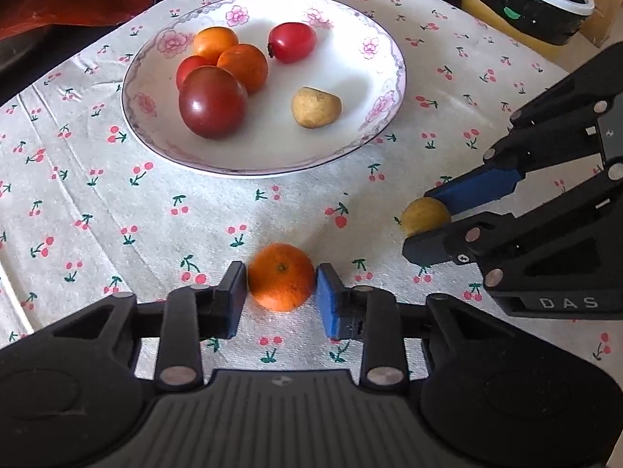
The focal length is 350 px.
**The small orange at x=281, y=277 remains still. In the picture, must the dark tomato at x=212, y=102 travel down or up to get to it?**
down

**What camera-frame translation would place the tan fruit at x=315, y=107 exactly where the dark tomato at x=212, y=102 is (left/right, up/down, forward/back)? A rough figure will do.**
6cm left, 0cm up and 1cm back

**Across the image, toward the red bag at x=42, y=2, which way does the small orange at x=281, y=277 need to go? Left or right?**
left

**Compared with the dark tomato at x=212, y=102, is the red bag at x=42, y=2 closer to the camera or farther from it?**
farther

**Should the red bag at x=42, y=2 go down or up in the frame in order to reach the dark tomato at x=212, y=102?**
down

